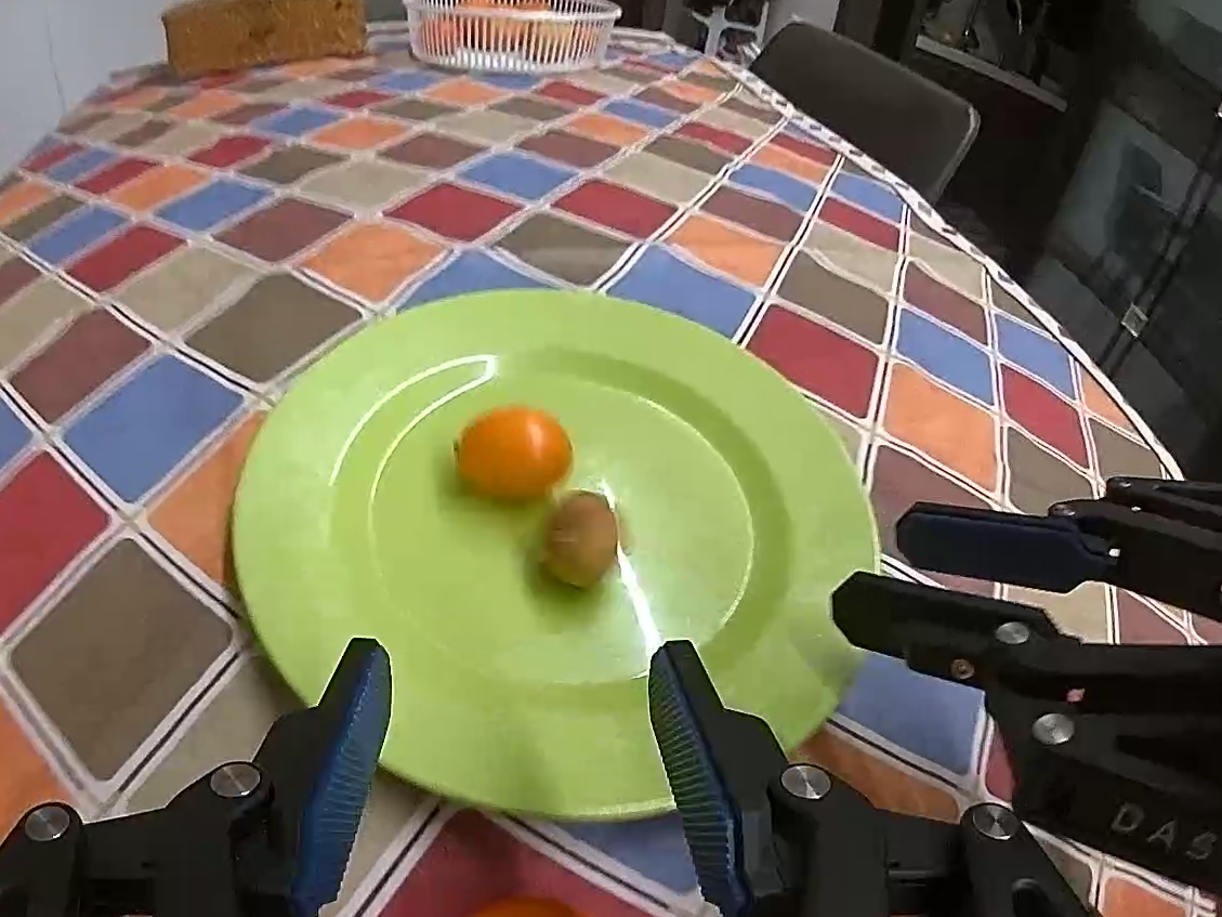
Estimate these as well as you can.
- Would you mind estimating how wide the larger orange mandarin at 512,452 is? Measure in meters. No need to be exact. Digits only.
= 0.04
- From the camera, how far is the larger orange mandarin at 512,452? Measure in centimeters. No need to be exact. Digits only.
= 22
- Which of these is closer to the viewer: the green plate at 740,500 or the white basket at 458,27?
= green plate
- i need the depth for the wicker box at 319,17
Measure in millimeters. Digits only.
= 635
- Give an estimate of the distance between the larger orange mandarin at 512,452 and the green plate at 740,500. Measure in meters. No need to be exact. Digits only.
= 0.09
